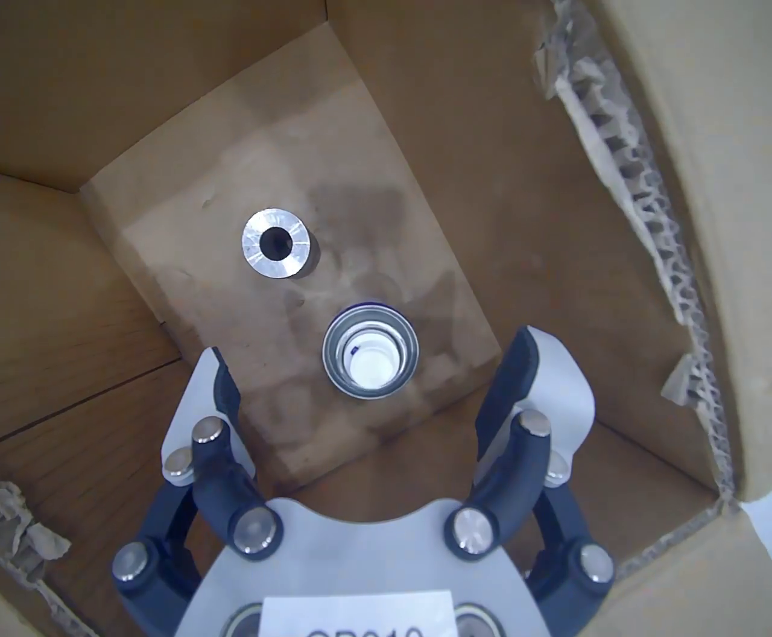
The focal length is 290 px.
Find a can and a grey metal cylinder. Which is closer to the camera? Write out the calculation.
Can: at (371, 344), depth ~ 11.5 cm
Grey metal cylinder: at (277, 244), depth ~ 17.4 cm
Depths: 11.5 < 17.4
Closer: can
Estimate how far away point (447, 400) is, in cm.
23.8
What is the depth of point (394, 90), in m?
0.157
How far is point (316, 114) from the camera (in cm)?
19.6
